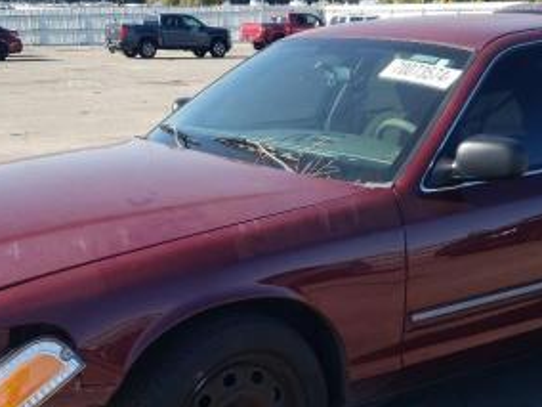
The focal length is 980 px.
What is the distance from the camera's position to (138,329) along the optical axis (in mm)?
2793

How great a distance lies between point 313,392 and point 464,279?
29.7 inches

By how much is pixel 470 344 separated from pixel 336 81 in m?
1.23

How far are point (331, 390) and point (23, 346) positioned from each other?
3.84 ft

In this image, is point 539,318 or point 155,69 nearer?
point 539,318

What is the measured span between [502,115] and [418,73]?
36 cm

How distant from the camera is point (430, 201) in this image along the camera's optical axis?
3459 millimetres

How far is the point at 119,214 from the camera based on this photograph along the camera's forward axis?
3.17 metres

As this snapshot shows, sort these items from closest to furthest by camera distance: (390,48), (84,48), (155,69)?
(390,48)
(155,69)
(84,48)

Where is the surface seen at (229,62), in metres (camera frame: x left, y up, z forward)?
(1.40, 4.82, 34.18)

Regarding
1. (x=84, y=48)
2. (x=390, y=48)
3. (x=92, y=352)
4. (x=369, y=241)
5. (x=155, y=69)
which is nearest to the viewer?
(x=92, y=352)

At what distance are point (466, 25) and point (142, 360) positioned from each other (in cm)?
219

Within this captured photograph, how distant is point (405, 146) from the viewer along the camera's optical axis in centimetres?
359

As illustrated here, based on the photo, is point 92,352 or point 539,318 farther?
point 539,318

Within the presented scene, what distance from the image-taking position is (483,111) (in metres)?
3.75

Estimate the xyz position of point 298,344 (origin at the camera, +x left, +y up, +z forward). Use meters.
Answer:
(-0.09, -0.46, 3.13)

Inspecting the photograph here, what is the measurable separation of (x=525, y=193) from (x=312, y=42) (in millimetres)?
1298

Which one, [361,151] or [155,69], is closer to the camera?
[361,151]

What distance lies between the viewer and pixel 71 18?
46303mm

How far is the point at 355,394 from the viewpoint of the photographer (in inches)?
133

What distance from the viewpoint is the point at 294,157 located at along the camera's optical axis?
3713 millimetres

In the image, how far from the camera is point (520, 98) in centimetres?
391

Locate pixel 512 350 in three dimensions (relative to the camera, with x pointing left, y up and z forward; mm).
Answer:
(-960, -584, 3842)
